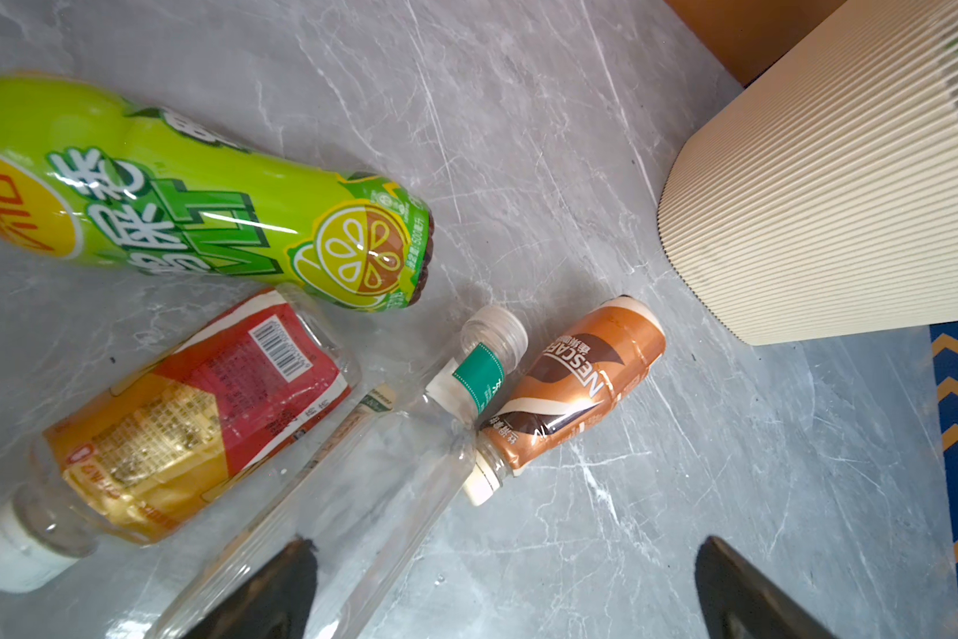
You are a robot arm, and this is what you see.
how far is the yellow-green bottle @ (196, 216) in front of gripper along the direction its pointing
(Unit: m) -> 0.102 metres
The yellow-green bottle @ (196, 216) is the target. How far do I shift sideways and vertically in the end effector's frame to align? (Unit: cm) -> Left 12.4 centimetres / up 5.9 centimetres
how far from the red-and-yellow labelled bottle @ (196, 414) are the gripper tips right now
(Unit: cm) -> 13.0 centimetres
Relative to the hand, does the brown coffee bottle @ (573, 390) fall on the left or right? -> Right
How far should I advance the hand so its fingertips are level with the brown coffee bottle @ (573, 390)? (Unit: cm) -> 13.6 centimetres
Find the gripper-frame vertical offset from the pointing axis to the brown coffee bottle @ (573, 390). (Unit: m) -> Down 0.043 metres
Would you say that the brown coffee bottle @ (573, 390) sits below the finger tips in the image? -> No
